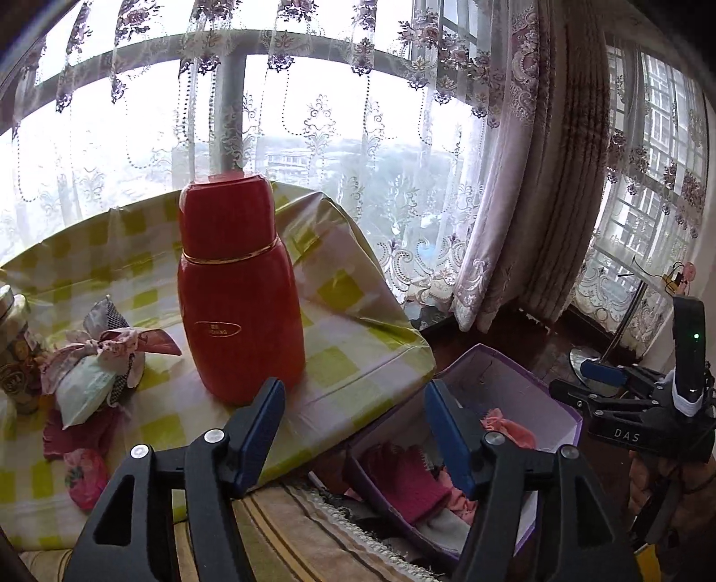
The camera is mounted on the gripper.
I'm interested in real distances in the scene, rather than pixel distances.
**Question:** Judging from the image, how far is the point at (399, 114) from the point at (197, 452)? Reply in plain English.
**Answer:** The distance of the point at (399, 114) from the point at (197, 452) is about 0.942 m.

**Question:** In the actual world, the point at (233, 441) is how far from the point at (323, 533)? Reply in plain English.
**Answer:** In the real scene, the point at (233, 441) and the point at (323, 533) are separated by 0.167 m, point to point.

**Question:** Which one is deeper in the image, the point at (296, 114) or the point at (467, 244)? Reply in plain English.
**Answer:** Seen from the camera, of the point at (467, 244) and the point at (296, 114) the further one is the point at (467, 244).

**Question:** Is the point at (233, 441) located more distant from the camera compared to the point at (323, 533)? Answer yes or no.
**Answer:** no

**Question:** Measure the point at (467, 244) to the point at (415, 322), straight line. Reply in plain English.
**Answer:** The estimated distance from the point at (415, 322) to the point at (467, 244) is 0.439 m.

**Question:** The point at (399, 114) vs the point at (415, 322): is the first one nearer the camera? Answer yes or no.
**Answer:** yes

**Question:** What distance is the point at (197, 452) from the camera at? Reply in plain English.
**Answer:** The picture puts the point at (197, 452) at a depth of 0.068 m.

